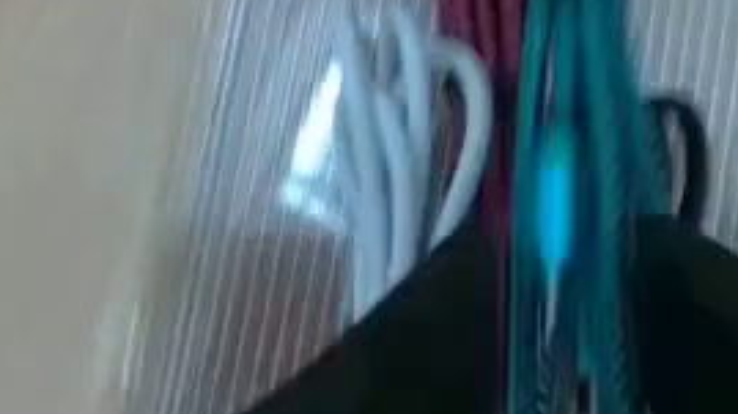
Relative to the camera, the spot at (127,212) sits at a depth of 171 millimeters.
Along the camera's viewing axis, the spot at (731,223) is 159 millimeters out.
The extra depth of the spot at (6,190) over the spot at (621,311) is 62 millimeters.
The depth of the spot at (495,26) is 153 millimeters.
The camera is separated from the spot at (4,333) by 174 millimeters.
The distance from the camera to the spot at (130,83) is 171 millimeters.
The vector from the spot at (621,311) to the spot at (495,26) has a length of 61 millimeters.
